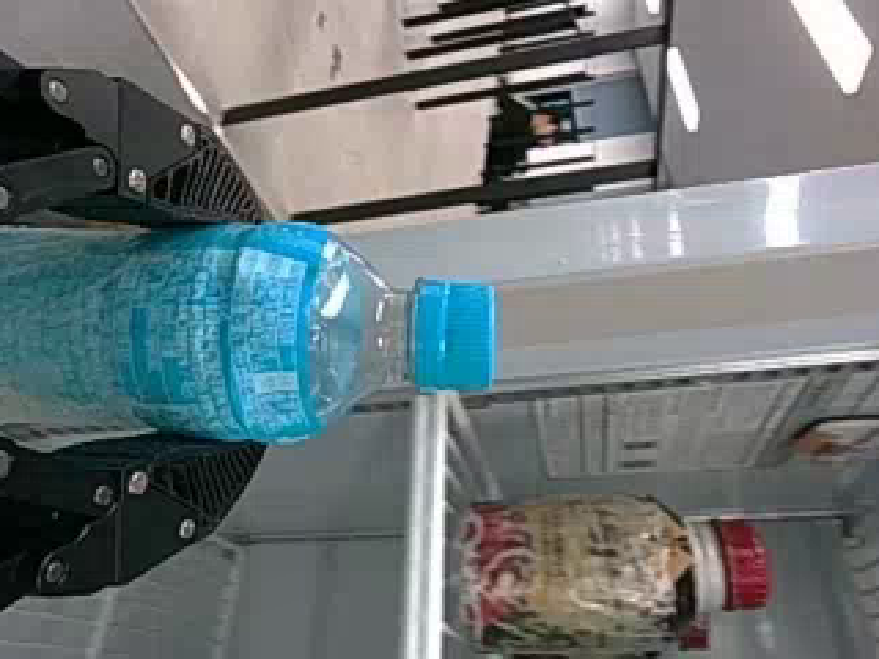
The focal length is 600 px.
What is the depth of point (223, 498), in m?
0.158
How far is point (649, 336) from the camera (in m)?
0.268
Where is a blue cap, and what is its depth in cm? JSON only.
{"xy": [454, 363], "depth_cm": 16.1}
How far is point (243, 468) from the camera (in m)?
0.166
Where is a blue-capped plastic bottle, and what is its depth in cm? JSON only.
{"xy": [218, 333], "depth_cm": 14.2}
